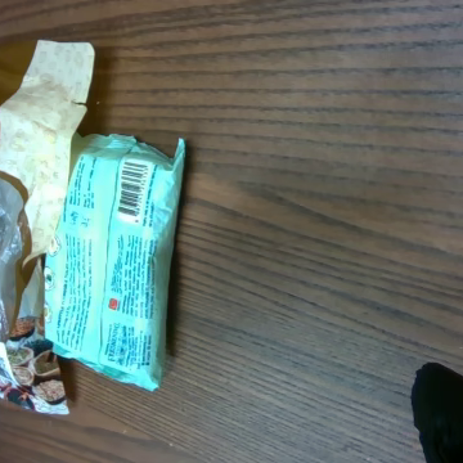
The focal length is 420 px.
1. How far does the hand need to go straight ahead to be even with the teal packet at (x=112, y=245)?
It's 0.110 metres.
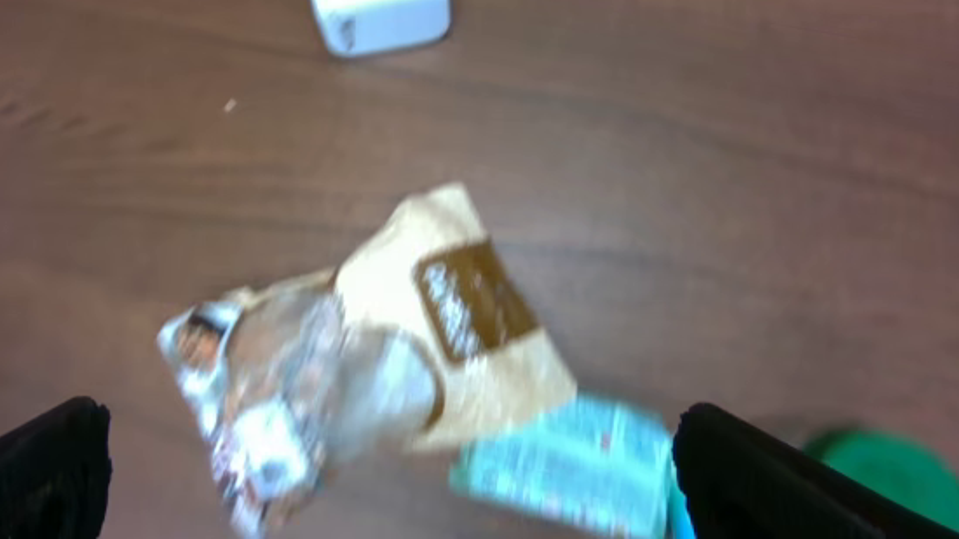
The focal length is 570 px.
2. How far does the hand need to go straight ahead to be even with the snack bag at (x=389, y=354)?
It's 0.212 metres.
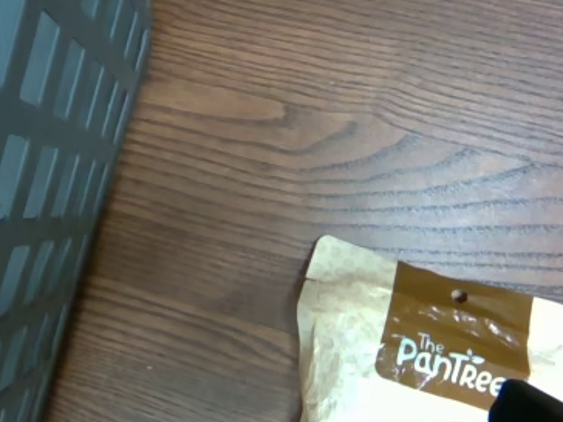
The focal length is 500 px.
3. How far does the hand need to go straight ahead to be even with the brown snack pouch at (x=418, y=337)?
It's 0.127 metres.
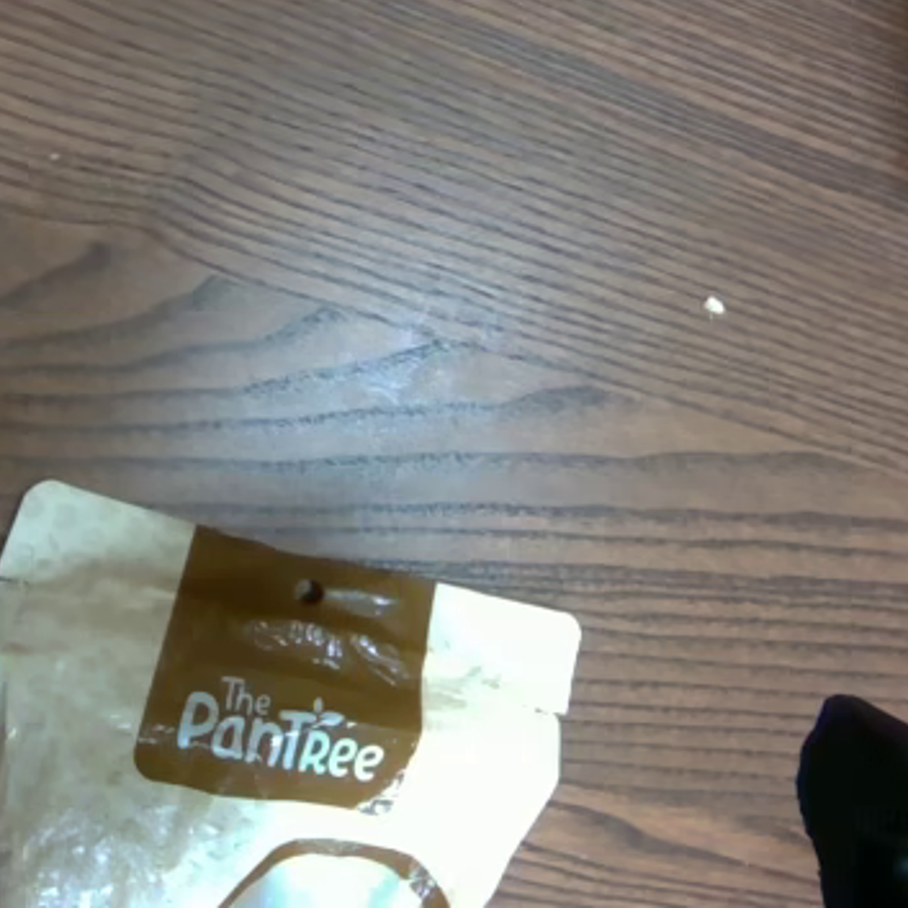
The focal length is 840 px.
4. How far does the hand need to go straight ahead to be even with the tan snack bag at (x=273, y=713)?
It's 0.085 metres.
